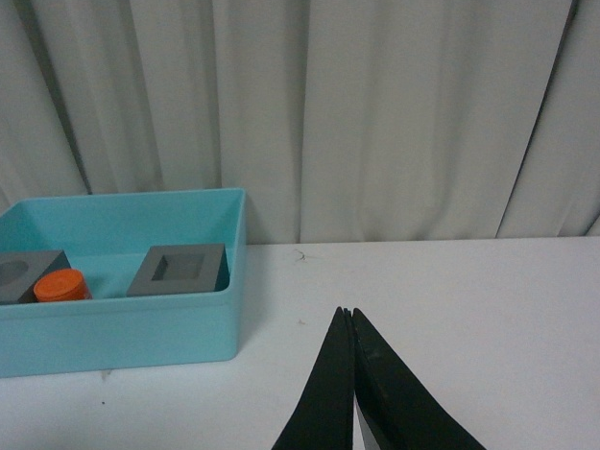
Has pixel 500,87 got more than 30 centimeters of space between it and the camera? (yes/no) yes
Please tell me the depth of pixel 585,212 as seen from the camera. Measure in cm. ~59.1 centimeters
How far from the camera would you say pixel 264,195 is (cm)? ~56.0 centimeters
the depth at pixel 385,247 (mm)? ~595 millimeters
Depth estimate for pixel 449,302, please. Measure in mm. ~487 millimeters
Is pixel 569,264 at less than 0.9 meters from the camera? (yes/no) yes
